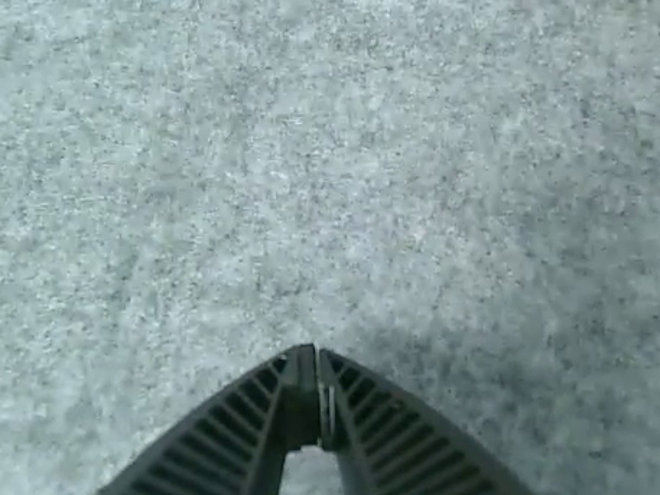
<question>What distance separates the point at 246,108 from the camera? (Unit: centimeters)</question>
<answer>18.9 centimeters</answer>
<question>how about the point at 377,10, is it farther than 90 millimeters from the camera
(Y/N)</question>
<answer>Y</answer>
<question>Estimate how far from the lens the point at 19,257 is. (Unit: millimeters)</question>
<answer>176 millimeters</answer>
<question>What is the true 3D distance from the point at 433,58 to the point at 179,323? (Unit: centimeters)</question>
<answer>10.5 centimeters</answer>
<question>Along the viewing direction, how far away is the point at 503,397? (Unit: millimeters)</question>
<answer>157 millimeters</answer>
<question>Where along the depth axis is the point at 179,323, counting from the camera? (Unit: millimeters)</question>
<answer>167 millimeters</answer>
